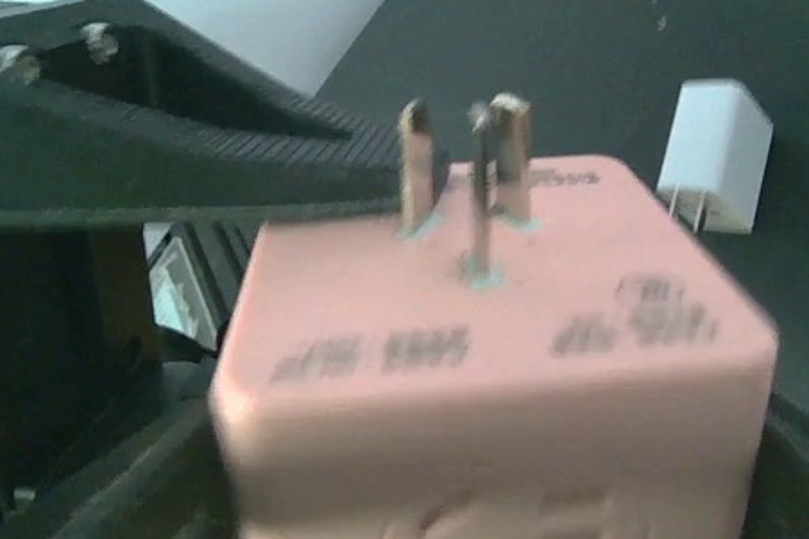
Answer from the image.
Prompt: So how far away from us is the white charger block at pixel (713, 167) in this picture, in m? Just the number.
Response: 0.288

